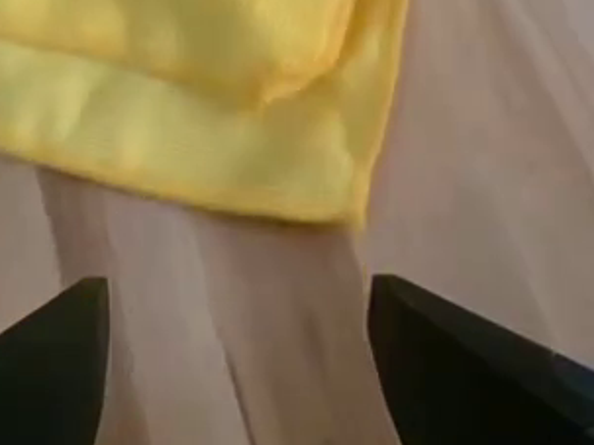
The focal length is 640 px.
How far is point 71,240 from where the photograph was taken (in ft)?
0.618

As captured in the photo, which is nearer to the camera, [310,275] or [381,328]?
[381,328]

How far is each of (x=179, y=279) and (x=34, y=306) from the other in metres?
0.045

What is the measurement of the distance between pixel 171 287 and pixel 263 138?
0.053 metres

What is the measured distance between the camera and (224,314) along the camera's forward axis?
0.184 metres

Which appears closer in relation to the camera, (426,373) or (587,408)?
(587,408)

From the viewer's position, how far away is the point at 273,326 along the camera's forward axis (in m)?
0.184

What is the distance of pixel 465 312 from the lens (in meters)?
0.096

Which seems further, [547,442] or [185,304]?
[185,304]

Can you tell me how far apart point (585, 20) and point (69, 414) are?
7.65 inches

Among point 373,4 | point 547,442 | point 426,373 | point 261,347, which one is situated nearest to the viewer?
point 547,442

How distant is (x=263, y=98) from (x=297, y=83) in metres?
0.011

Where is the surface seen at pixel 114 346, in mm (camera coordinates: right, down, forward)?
(-53, 36, 181)

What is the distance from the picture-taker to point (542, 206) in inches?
7.63

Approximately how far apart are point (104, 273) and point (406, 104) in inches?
4.14

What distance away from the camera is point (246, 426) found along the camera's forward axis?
0.178 m

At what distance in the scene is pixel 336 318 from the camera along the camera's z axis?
0.185 metres

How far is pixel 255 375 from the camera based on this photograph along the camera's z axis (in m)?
0.181

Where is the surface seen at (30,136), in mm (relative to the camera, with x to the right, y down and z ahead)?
(-85, -27, 191)

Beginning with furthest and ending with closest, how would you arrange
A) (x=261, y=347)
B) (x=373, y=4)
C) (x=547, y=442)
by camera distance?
(x=373, y=4) > (x=261, y=347) > (x=547, y=442)

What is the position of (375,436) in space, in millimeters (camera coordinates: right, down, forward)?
(20, 57, 178)

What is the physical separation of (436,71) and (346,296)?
0.076 meters

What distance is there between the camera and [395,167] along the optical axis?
0.196 metres
